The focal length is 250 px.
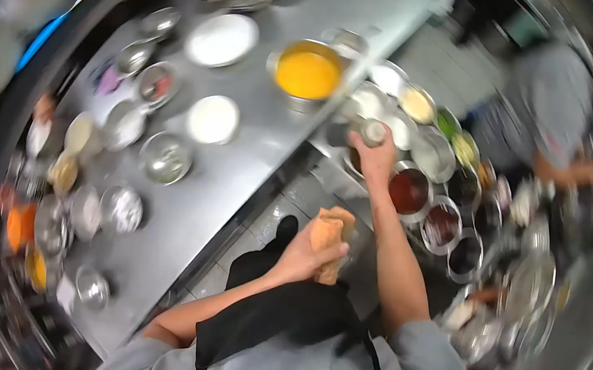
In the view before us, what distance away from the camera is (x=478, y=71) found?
1.719 metres

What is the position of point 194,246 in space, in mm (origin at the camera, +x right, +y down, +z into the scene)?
(-295, 177, 678)

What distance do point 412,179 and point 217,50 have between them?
2.583 ft

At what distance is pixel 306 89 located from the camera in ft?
2.215

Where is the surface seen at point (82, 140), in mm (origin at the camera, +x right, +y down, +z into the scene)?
(-754, -166, 651)

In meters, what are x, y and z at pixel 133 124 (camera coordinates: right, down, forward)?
(-0.515, -0.199, 0.668)

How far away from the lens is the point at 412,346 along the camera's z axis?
10.95 inches

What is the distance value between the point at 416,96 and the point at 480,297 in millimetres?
795

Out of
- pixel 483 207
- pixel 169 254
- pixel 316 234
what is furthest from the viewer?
pixel 483 207

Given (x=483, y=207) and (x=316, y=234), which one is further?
(x=483, y=207)

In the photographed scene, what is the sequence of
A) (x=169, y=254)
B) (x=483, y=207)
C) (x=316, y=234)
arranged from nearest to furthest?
(x=316, y=234) < (x=169, y=254) < (x=483, y=207)

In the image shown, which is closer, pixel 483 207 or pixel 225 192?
pixel 225 192

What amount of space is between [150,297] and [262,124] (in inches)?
26.50

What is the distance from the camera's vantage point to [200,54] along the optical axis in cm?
70.9

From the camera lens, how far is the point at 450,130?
730 mm

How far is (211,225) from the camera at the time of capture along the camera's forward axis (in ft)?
2.263

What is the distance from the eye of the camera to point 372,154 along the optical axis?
1.638ft

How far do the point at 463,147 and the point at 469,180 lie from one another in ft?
0.368

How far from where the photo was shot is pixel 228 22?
2.380 feet

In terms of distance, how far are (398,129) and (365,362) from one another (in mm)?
696

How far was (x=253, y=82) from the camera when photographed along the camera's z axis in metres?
0.756

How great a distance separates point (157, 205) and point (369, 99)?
0.764 m
